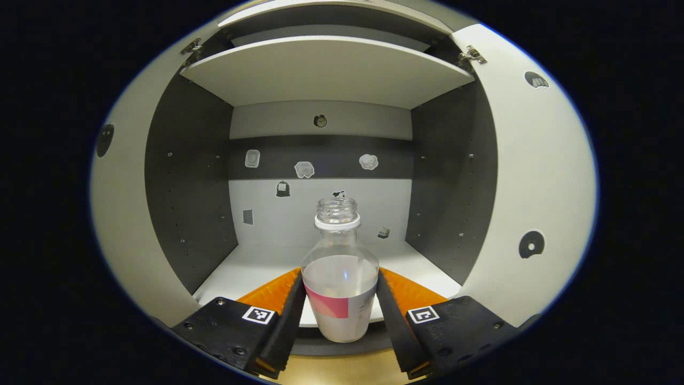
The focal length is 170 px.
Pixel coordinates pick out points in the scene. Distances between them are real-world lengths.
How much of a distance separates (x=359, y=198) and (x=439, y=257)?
0.821 ft

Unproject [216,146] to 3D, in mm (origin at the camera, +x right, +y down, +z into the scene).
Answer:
(-282, -126, 292)

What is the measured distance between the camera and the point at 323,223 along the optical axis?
102 mm

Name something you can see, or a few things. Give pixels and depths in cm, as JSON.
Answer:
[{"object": "bottle", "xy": [340, 278], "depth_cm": 9.9}]

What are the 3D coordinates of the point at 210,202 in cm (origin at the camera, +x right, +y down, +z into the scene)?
(-27.9, 1.6, 28.6)

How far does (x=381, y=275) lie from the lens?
124 millimetres

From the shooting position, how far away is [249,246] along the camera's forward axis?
40.5cm

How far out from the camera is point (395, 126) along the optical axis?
1.312 ft

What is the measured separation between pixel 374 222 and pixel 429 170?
0.21 meters

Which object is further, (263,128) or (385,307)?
(263,128)

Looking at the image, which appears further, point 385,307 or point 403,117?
point 403,117

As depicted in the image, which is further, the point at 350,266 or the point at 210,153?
the point at 210,153

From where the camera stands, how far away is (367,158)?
0.41 m

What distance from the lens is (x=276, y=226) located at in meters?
0.41

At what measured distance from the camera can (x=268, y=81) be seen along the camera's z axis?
0.792 ft

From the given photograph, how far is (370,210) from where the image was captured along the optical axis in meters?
0.44

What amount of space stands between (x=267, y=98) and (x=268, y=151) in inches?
6.10

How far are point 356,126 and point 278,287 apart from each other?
15.76 inches
